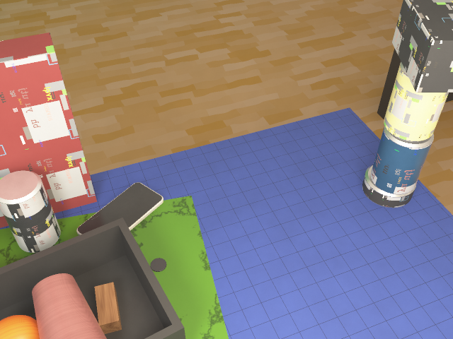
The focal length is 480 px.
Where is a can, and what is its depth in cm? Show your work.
Position in the image: (28, 211)
Endpoints: (6, 219), (49, 203)
Apparent size = √((49 − 6)² + (219 − 203)²) = 46 px
Physical size ≈ 6.3 cm
Distance from the camera = focal length × physical size / apparent size = 480 × 6.3 / 46 = 65.7 cm
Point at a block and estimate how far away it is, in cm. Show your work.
Position in the image: (107, 308)
Endpoints: (104, 284), (111, 332)
Apparent size = √((111 − 104)² + (332 − 284)²) = 49 px
Physical size ≈ 6.6 cm
Distance from the camera = focal length × physical size / apparent size = 480 × 6.6 / 49 = 64.7 cm
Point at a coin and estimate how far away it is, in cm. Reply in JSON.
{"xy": [158, 265], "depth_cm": 73.4}
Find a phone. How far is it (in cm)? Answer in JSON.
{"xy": [125, 207], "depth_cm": 80.9}
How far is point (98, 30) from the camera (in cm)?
287.8
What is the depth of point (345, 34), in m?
2.844
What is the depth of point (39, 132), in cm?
69.7
